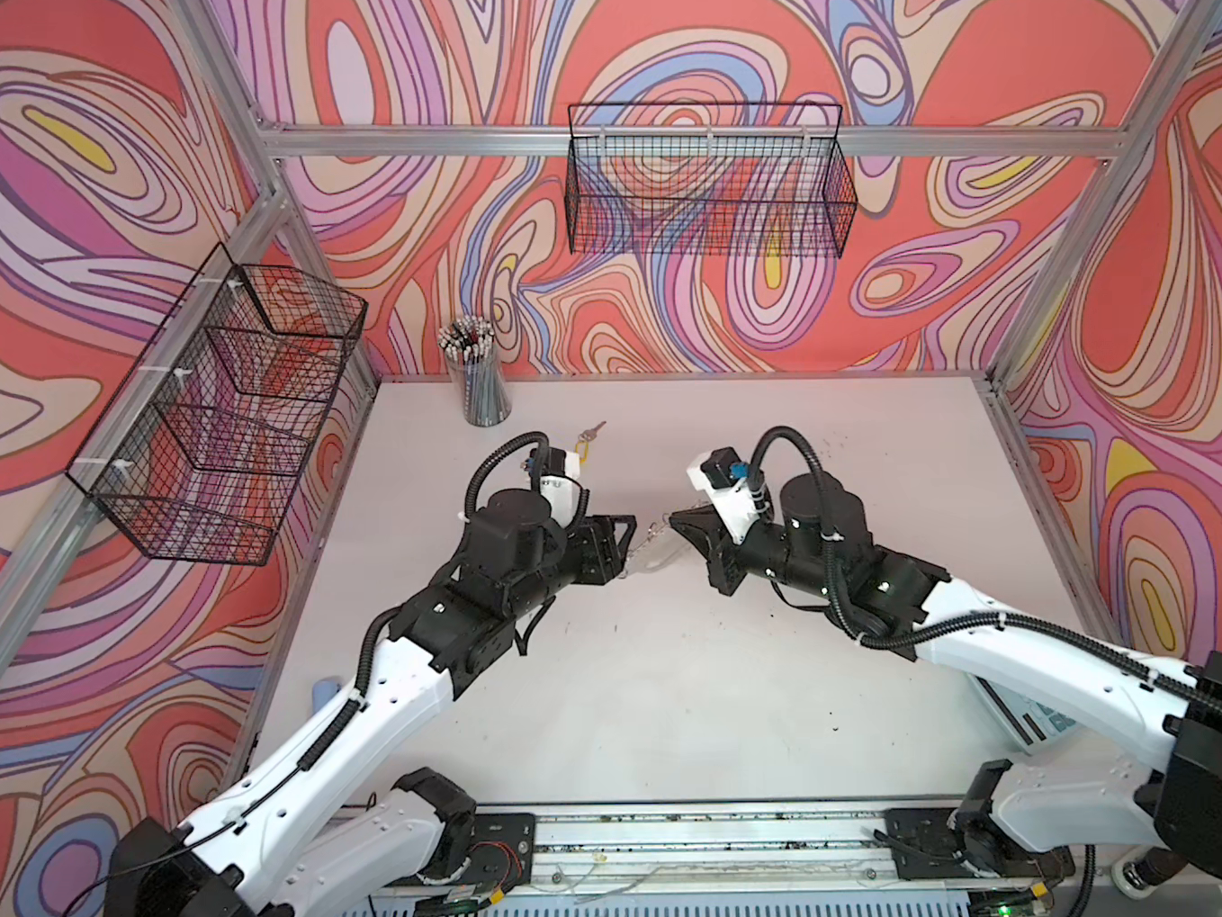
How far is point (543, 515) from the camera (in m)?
0.581
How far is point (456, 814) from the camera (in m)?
0.647
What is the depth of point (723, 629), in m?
0.924
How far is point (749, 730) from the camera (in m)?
0.839
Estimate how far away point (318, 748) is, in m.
0.450
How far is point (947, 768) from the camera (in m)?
0.822
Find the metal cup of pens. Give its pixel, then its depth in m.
(470, 345), 1.036 m
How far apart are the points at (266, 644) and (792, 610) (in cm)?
75.8
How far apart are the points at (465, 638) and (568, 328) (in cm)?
76.0
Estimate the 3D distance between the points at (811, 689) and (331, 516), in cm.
79.3
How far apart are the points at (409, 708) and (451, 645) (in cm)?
5.4
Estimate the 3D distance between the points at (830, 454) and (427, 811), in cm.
79.4
